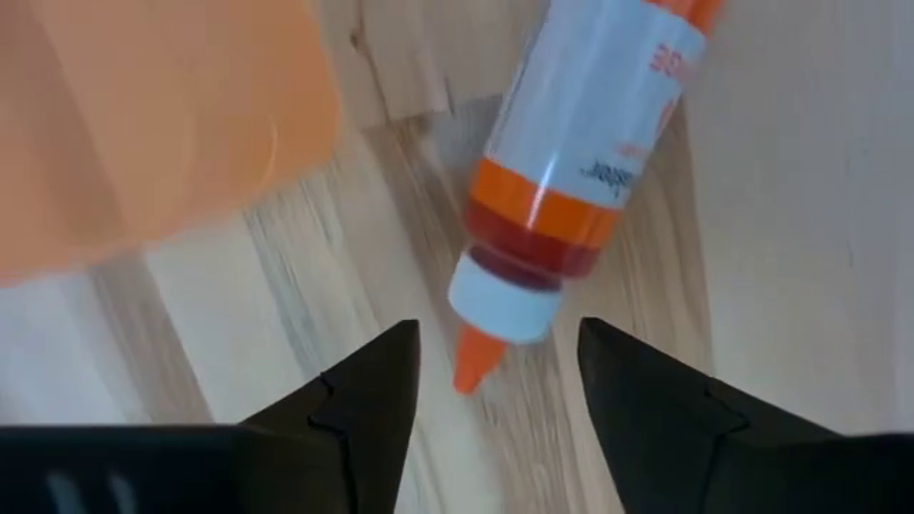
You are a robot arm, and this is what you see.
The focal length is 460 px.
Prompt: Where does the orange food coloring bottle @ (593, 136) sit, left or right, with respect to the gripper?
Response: right

